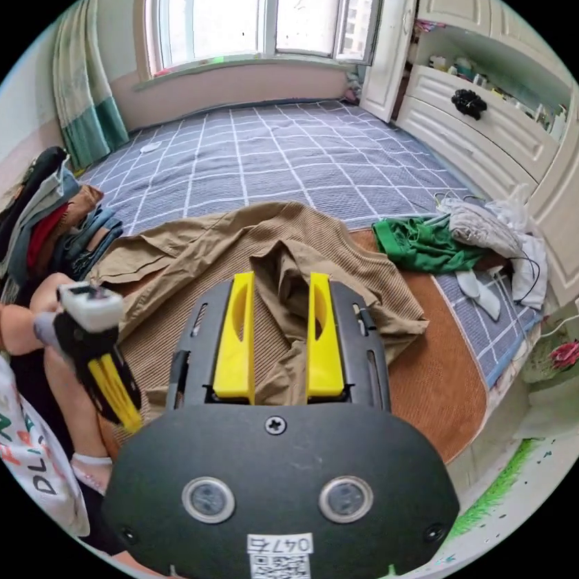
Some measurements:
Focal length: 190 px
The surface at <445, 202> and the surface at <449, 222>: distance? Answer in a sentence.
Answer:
A straight line from the surface at <445, 202> to the surface at <449, 222> would be 18.0cm long.
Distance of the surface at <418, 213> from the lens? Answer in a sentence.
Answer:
Looking through the camera, the surface at <418, 213> is about 52.9cm away.
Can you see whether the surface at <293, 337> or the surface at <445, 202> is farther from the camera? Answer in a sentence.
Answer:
Out of the surface at <293, 337> and the surface at <445, 202>, the one further from the camera is the surface at <445, 202>.
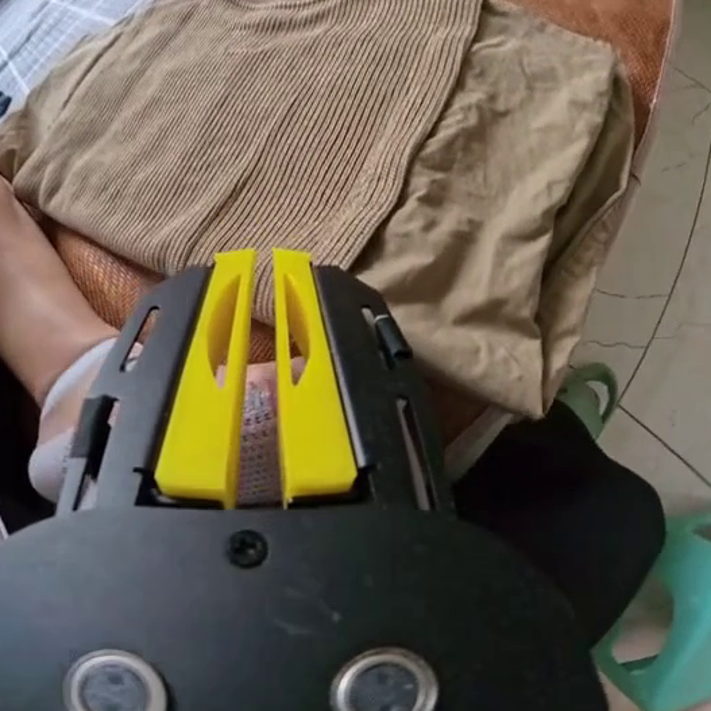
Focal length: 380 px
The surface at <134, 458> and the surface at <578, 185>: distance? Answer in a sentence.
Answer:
A straight line from the surface at <134, 458> to the surface at <578, 185> would be 25.9cm long.
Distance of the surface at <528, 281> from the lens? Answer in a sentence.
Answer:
Looking through the camera, the surface at <528, 281> is about 18.9cm away.
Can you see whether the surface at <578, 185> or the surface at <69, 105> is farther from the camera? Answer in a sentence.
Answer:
Out of the surface at <578, 185> and the surface at <69, 105>, the one further from the camera is the surface at <69, 105>.
